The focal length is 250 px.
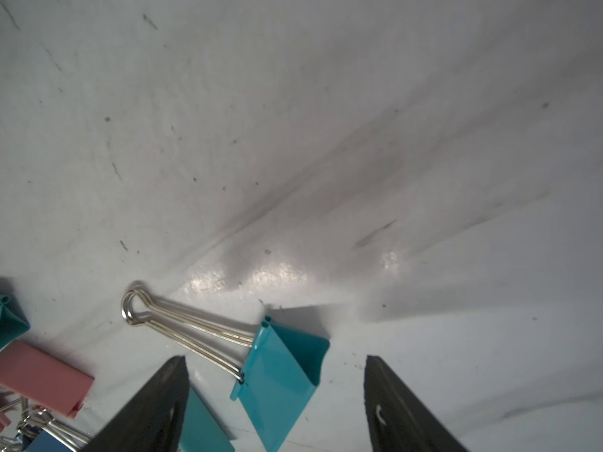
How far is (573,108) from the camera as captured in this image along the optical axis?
0.076 metres

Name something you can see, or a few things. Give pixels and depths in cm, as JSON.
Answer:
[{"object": "teal binder clip", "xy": [282, 379], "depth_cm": 10.5}]

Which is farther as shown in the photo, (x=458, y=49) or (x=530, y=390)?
(x=530, y=390)

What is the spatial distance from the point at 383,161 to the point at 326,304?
0.183 feet

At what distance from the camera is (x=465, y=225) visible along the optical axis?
0.089m

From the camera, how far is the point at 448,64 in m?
0.074

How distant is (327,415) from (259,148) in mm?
124

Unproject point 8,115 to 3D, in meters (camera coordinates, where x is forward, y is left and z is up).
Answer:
(0.083, 0.109, 0.039)

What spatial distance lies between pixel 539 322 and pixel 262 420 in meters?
0.115

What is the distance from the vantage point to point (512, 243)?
90mm

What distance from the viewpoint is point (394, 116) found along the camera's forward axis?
79mm

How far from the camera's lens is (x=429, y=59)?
73 millimetres

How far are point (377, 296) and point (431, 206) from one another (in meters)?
0.037

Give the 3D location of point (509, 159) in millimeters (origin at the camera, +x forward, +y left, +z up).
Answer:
(82, -61, 18)

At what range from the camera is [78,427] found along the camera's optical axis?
154mm

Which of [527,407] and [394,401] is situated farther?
[527,407]

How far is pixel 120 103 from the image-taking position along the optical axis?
8.1 centimetres
